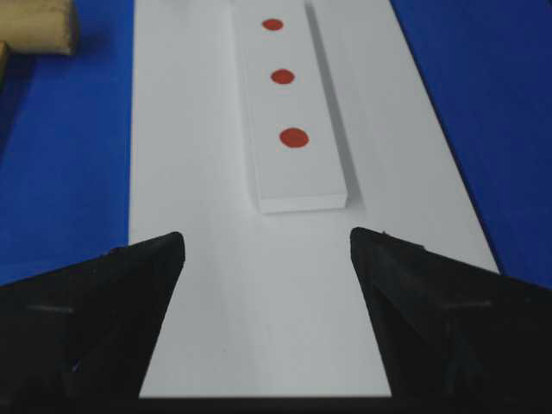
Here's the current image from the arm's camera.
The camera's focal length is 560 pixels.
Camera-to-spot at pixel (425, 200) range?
approx. 36.4 centimetres
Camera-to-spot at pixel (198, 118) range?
approx. 40.5 centimetres
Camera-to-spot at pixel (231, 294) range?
approx. 32.7 centimetres
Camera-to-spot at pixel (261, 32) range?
approx. 42.9 centimetres
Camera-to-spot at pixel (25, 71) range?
approx. 42.2 centimetres
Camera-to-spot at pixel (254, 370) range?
approx. 30.1 centimetres
